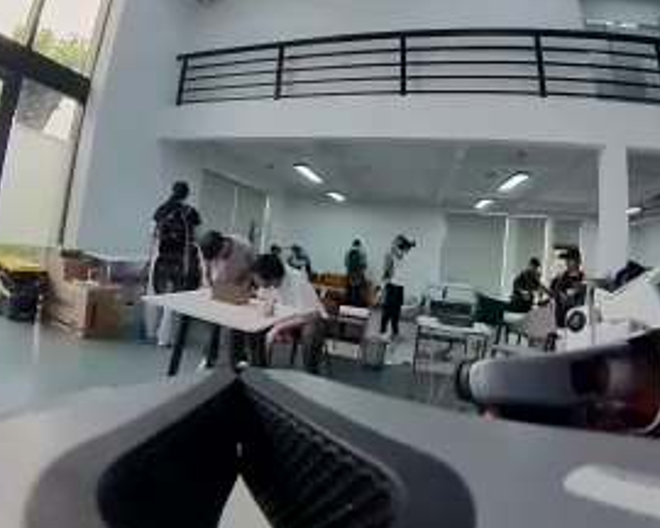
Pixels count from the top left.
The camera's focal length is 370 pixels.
The spot at (x=468, y=138) — depth? In metres, please.
=> Depth: 3.69 metres.
I want the one farther from the camera, the spot at (x=284, y=201) or the spot at (x=30, y=13).
=> It would be the spot at (x=284, y=201).
Which is farther out, the spot at (x=375, y=204) or the spot at (x=336, y=42)?
=> The spot at (x=375, y=204) is the more distant one.
How far does the camera sit from the spot at (x=86, y=279)? In metres, please.
=> Somewhere near 3.18 metres.
